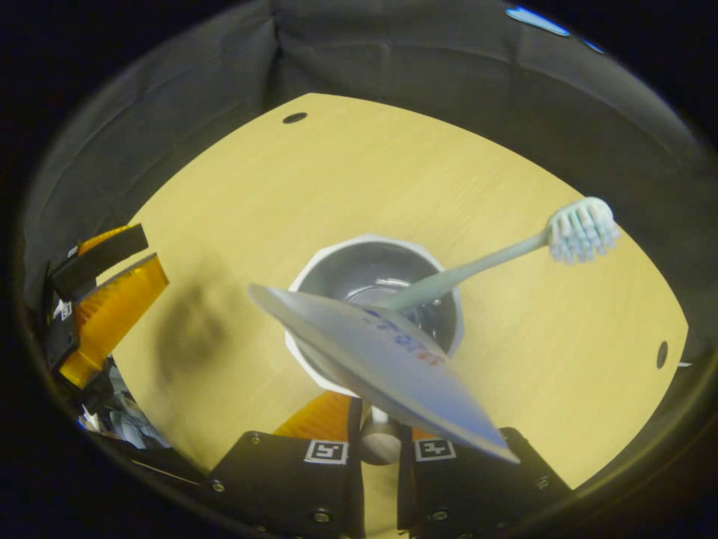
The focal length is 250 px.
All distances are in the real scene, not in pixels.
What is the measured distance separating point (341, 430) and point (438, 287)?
8.0 cm

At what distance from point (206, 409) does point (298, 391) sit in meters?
0.14

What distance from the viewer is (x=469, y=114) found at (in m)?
0.36

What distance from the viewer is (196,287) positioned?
273mm

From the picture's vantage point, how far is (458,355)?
7.91 inches

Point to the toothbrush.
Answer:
(488, 263)

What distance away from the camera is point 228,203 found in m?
0.33

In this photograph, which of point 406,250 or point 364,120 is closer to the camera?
point 406,250

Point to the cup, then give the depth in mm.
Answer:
(354,251), 125 mm

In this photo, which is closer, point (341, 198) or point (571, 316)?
point (571, 316)

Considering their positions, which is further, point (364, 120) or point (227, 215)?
point (364, 120)

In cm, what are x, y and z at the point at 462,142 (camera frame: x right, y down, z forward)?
(17.0, -24.7, 32.7)

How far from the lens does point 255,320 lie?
0.809ft

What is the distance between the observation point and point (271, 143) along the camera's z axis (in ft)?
1.27

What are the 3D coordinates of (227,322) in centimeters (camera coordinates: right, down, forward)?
(-15.8, 6.9, 24.9)

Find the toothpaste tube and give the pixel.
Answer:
(384, 358)

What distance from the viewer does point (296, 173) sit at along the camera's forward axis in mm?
334

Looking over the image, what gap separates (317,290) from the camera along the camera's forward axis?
0.13 metres

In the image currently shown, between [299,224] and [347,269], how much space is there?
180 millimetres

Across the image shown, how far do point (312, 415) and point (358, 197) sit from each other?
0.28 m
